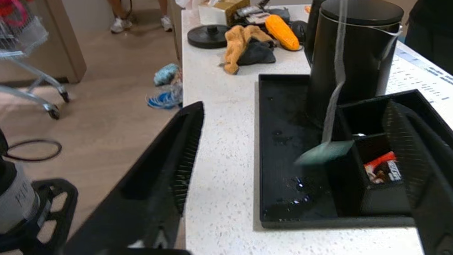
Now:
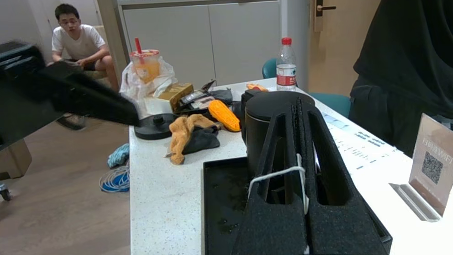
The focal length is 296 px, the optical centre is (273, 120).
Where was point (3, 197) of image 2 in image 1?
[64, 98]
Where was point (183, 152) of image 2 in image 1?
[238, 62]
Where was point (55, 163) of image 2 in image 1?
[107, 74]
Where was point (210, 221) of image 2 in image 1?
[264, 131]
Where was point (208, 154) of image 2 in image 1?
[262, 68]
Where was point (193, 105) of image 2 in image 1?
[248, 19]
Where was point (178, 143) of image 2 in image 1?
[233, 51]
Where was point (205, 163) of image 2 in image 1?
[260, 76]
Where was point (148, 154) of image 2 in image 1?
[201, 61]
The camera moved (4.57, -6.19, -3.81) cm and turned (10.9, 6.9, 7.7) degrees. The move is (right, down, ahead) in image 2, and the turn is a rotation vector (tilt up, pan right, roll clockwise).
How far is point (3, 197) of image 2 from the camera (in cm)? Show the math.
In image 1: (64, 98)
Lens distortion: too large to triangulate
Depth ≈ 190.0 cm
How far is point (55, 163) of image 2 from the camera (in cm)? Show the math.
In image 1: (107, 74)
Lens distortion: small
Corrected for the turn = (107, 74) rotated by (-10.9, -6.9, -7.7) degrees = (56, 156)
Shift in y = 156 - 163 = -7 px, too small to triangulate
Depth ≈ 231.5 cm
